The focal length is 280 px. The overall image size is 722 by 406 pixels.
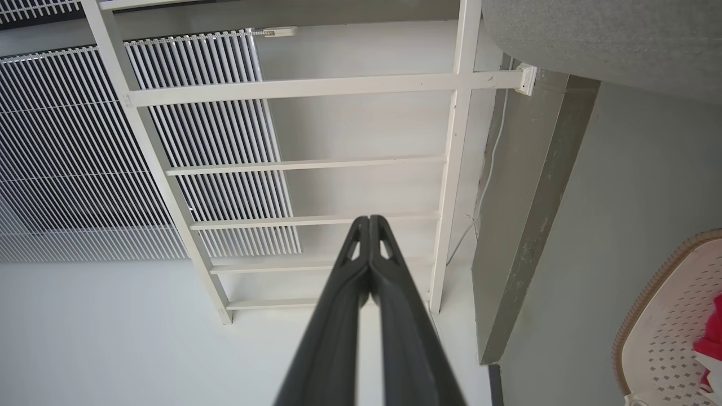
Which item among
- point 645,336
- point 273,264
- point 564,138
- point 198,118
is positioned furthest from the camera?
point 273,264

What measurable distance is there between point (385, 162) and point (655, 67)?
624 mm

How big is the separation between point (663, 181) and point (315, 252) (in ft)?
3.371

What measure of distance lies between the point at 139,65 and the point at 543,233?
1185 mm

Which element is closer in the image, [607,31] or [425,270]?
[607,31]

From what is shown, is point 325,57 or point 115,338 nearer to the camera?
point 325,57

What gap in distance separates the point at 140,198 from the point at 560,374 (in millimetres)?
1484

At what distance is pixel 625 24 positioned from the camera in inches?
6.11

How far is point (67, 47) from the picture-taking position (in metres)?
0.735

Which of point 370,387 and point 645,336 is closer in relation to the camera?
point 645,336

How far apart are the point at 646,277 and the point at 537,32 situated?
1.626 ft

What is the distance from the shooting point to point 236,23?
748mm

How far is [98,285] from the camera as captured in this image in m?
1.183

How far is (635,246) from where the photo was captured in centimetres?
48.2

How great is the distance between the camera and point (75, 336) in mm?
1111

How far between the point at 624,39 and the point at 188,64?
2.944ft

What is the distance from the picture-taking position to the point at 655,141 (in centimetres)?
43.3

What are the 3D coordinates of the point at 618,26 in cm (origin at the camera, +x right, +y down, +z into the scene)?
(16.0, -11.0, 16.1)

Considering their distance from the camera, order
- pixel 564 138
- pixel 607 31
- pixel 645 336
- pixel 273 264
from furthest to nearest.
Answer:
pixel 273 264 > pixel 564 138 > pixel 645 336 > pixel 607 31

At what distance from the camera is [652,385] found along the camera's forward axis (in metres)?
0.349

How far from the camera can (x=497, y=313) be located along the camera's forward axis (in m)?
0.893

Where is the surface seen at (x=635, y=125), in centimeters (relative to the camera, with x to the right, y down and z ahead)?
(48.5, -13.8, 46.7)

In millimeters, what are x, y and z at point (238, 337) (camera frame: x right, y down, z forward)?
(-490, 539, 1097)
